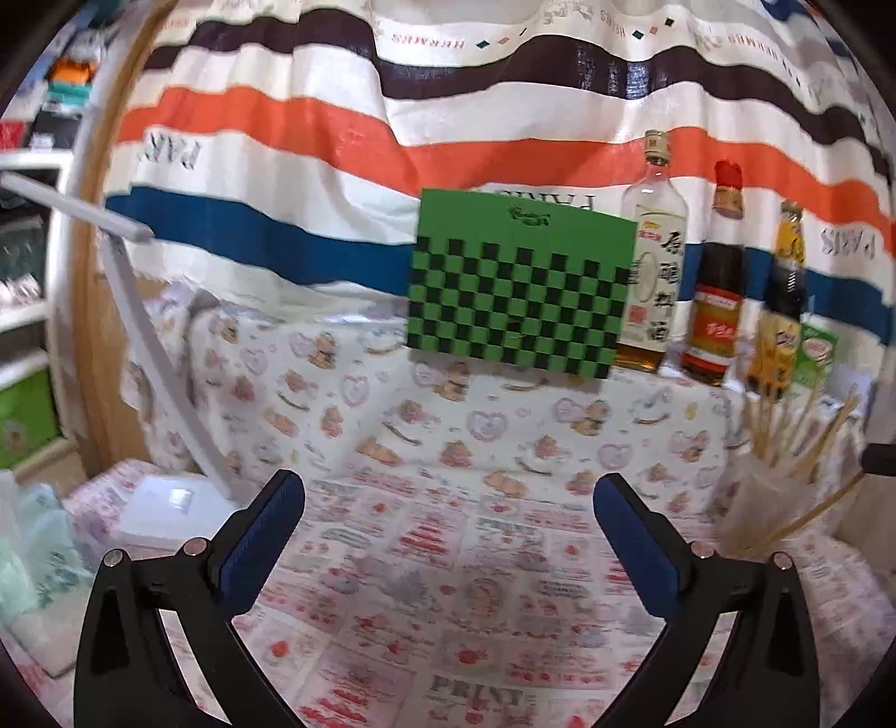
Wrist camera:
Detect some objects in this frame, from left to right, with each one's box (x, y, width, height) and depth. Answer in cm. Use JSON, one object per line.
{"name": "green checkered box", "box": [407, 190, 229, 188], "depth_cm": 24.9}
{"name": "clear glass bottle", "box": [615, 130, 73, 242], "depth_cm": 25.2}
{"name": "clear glass bottle", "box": [681, 160, 65, 226], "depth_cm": 28.1}

